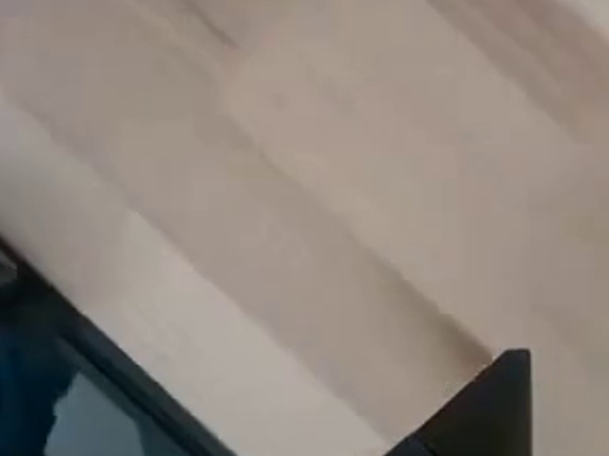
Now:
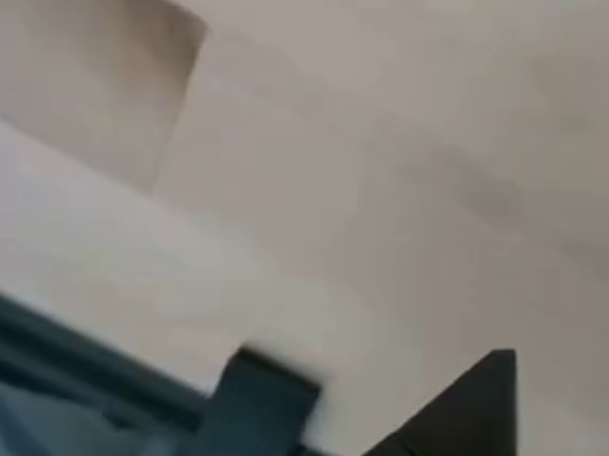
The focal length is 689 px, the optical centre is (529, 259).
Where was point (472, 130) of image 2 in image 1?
out of view
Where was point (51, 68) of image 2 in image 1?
[395, 365]
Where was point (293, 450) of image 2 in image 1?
out of view
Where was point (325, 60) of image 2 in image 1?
[603, 418]
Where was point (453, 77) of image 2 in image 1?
out of view
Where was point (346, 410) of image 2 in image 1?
out of view
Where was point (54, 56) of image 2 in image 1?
[400, 357]
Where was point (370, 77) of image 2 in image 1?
out of view
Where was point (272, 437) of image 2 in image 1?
out of view
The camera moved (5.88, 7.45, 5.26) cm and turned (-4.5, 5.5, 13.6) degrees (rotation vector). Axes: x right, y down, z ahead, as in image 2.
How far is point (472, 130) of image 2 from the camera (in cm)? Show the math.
Same point in image 1: out of view, so can't triangulate
Depth by eye ~ 16.4 cm
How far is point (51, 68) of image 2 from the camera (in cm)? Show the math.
Same point in image 1: (395, 365)
Lens distortion: small
Without the rotation = (395, 365) rotated by (4.5, -5.5, -13.6) degrees = (350, 349)
Shift in x = 350 - 51 = 299 px
Pixels from centre = 350 - 529 = -179 px
Depth = (focal length * move right - pixels from centre * move ahead) / shift = (689 * 5.88 - (-179) * 5.26) / 299 = (4051.32 - (-941.54)) / 299 = 4992.86 / 299 = 16.7 cm
